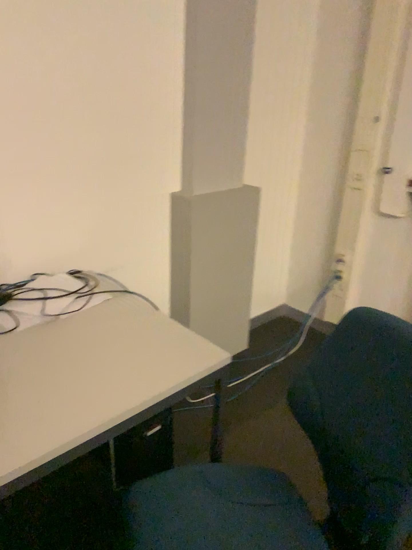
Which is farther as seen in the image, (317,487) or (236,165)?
(236,165)

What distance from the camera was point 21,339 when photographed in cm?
135

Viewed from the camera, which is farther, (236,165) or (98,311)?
(236,165)

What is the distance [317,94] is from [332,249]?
0.87 meters

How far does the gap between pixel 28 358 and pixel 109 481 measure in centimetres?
76

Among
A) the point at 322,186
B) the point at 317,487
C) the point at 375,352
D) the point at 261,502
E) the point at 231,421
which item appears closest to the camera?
the point at 375,352

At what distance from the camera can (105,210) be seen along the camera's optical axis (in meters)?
1.95

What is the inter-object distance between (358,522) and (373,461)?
0.18m

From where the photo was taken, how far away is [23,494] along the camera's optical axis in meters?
1.68

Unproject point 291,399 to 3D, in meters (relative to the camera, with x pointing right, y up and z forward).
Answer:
(0.21, -0.32, 1.12)

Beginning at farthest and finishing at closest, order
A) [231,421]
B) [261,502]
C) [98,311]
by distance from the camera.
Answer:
[231,421], [98,311], [261,502]

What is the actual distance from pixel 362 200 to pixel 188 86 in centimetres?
112

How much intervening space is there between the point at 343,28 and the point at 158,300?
1692 millimetres

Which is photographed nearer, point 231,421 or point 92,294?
point 92,294

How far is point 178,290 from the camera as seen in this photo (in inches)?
87.6

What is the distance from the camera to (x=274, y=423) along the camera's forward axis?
208 cm

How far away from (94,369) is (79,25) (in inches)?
48.2

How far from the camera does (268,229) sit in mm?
2844

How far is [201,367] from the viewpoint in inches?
50.2

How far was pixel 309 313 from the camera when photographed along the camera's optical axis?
9.06 feet

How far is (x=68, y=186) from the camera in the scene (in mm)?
1794

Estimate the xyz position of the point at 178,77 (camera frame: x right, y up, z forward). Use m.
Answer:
(-0.12, 0.84, 1.99)

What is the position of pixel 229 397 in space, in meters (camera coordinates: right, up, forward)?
(0.12, -0.64, 2.29)
